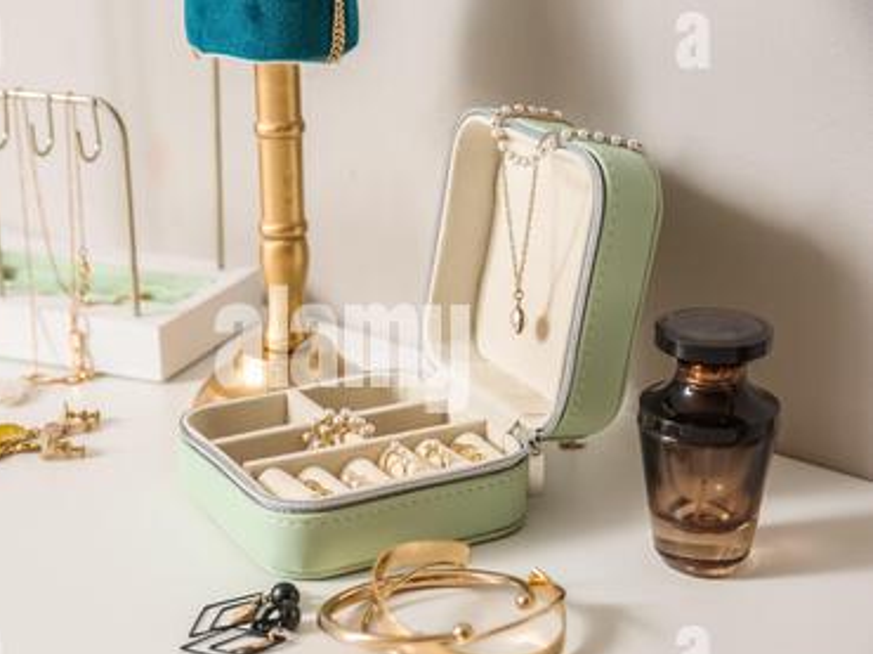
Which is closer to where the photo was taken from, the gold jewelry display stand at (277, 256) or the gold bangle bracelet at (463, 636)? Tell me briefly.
That's the gold bangle bracelet.
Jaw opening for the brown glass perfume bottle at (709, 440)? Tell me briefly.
3.4 centimetres wide.
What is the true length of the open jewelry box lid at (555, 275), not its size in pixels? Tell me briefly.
Around 9.4 centimetres long.
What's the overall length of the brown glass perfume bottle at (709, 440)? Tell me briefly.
Estimated 6.9 centimetres.
